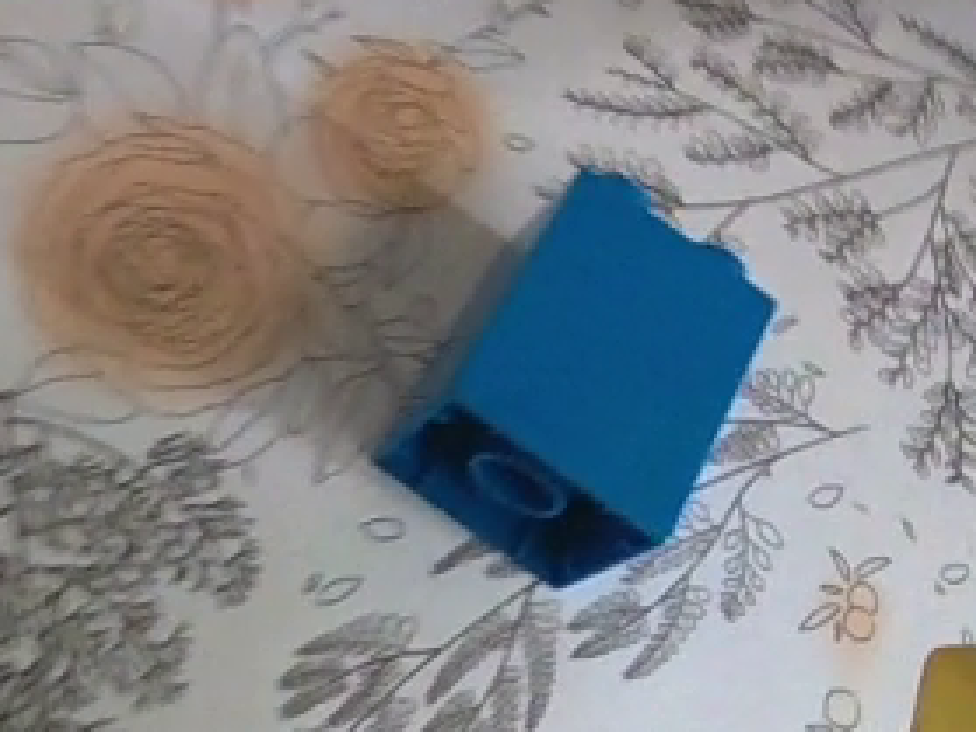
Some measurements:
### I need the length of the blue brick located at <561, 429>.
4.9 centimetres.

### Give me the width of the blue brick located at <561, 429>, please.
3.2 centimetres.

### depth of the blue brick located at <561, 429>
16.1 centimetres.

